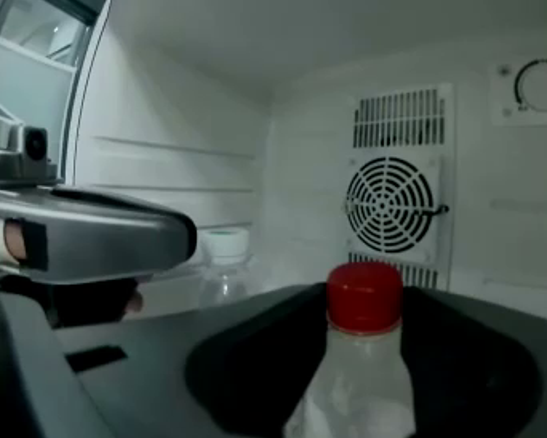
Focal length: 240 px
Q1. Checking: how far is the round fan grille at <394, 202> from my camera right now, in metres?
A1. I'd say 0.169 metres.

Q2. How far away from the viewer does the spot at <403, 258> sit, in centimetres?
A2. 17.3 centimetres, roughly.

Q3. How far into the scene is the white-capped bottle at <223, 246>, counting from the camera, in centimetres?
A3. Approximately 17.1 centimetres.

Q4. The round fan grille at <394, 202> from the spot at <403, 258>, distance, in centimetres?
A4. 4.7 centimetres

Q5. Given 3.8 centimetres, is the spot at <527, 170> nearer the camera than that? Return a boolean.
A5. false

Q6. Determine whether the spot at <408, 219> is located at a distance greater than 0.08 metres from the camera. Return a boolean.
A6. true

